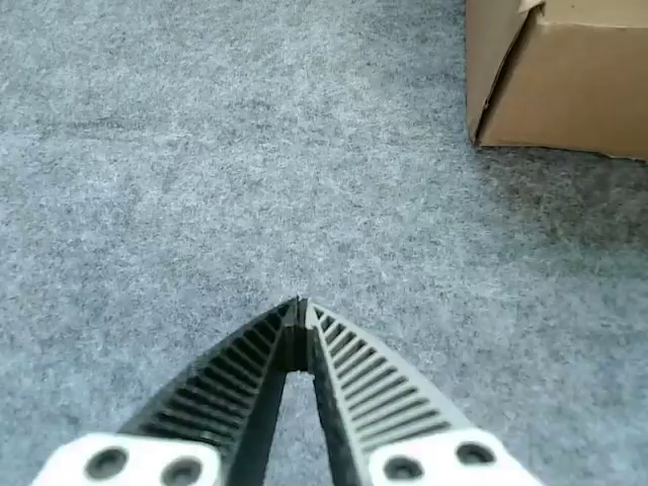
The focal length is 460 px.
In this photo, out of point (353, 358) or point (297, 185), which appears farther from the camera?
point (297, 185)

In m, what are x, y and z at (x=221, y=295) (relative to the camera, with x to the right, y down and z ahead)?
(-0.036, 0.018, 0.162)

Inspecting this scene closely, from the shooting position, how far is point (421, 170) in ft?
0.569

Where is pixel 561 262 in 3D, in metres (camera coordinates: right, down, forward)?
(0.082, 0.007, 0.158)

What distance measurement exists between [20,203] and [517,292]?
0.190 meters

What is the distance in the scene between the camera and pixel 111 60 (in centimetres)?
20.4

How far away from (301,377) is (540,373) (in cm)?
7.6

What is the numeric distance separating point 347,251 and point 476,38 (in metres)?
0.094

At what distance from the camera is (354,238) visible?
16.5 cm

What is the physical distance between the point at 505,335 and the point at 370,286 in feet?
0.154

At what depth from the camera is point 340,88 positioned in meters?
0.190

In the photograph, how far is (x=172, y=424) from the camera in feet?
0.271

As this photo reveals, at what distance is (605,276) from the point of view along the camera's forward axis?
155mm

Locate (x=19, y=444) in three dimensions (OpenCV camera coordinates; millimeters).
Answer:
(-99, 66, 149)

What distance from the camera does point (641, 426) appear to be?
13.9 cm

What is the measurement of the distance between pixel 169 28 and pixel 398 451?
20.5 cm

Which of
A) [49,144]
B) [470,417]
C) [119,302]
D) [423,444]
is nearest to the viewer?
[423,444]

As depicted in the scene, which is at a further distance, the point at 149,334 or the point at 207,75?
the point at 207,75

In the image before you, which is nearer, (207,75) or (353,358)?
(353,358)

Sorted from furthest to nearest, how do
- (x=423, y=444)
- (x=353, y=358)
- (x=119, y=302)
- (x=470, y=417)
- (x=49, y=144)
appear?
(x=49, y=144) → (x=119, y=302) → (x=470, y=417) → (x=353, y=358) → (x=423, y=444)

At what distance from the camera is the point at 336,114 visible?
185 millimetres

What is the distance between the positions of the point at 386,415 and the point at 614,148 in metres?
0.139

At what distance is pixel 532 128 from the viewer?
0.160 m
